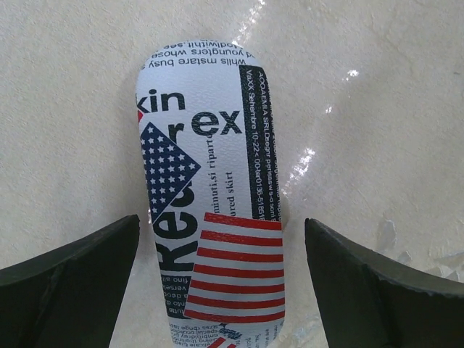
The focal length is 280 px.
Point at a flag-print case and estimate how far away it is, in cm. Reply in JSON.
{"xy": [205, 115], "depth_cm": 11.5}
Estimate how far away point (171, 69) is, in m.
0.116
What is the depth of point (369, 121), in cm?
16.6
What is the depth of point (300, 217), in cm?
17.0
